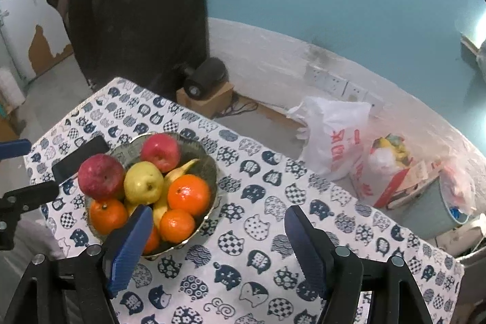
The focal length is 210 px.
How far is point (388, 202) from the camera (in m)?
0.631
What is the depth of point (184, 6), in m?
0.698
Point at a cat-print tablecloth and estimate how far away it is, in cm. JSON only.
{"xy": [245, 275], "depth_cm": 26.5}
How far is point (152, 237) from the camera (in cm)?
26.2
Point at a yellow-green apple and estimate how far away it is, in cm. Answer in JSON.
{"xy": [143, 183], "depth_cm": 28.1}
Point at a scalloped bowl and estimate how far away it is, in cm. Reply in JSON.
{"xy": [209, 166], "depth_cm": 34.8}
